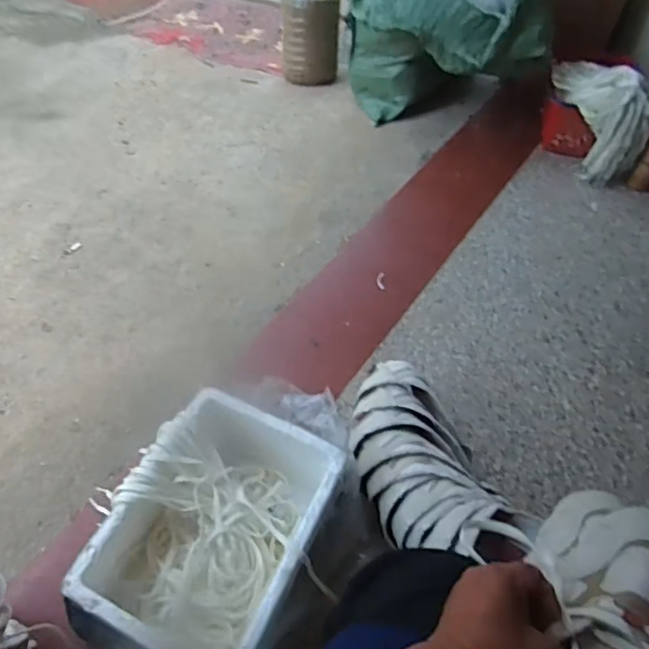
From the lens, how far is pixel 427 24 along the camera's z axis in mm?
1563

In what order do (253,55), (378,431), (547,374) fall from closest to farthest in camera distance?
1. (378,431)
2. (547,374)
3. (253,55)

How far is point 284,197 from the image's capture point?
155.4cm

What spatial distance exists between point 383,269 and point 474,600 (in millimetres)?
949

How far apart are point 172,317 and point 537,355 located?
0.77 m

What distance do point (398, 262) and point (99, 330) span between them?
2.238ft

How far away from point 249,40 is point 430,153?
119.3 centimetres

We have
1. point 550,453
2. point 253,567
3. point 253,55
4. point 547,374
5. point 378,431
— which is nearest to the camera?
point 253,567

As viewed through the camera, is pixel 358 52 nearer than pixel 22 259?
No

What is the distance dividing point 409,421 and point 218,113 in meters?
1.38

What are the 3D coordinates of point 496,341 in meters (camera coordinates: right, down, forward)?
(0.352, 0.034, 1.204)

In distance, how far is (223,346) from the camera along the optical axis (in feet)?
3.79

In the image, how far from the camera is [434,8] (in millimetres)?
1536

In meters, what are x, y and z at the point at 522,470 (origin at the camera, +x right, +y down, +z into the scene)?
(0.342, 0.251, 1.024)

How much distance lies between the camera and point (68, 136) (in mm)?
1768

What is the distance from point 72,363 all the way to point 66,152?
86.9 centimetres

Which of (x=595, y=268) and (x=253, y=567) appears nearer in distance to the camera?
(x=253, y=567)

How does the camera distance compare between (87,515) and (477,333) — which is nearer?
(87,515)

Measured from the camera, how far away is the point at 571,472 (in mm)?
1036

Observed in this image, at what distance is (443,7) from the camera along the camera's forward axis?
1.52 metres

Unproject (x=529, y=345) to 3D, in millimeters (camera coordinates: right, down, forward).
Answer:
(422, 42, 1215)

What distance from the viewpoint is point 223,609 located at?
2.498ft

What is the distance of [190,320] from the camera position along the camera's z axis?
3.987 ft
